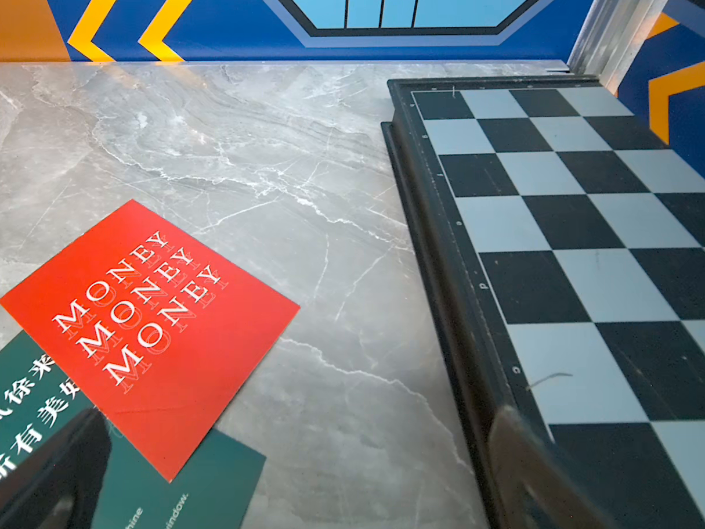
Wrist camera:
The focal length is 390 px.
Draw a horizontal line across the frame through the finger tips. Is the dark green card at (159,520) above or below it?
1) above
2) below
2) below
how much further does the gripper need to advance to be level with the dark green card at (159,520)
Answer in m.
0.021 metres.
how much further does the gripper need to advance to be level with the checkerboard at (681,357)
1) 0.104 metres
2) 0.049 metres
2) 0.049 metres
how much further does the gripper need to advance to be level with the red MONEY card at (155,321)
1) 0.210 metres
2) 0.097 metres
2) 0.097 metres
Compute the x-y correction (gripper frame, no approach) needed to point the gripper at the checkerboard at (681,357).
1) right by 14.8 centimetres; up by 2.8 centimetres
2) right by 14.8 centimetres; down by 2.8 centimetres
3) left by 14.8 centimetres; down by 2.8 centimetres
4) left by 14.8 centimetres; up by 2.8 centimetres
2) right by 14.8 centimetres; down by 2.8 centimetres
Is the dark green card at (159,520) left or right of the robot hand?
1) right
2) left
2) left
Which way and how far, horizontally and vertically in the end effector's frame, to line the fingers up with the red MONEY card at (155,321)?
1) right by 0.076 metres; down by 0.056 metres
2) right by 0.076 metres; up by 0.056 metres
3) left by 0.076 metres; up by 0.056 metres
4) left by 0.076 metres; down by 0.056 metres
4) left by 0.076 metres; down by 0.056 metres
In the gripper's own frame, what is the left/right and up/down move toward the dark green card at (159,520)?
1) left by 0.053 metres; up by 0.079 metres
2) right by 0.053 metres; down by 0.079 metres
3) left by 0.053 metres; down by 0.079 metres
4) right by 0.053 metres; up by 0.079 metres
3) left by 0.053 metres; down by 0.079 metres
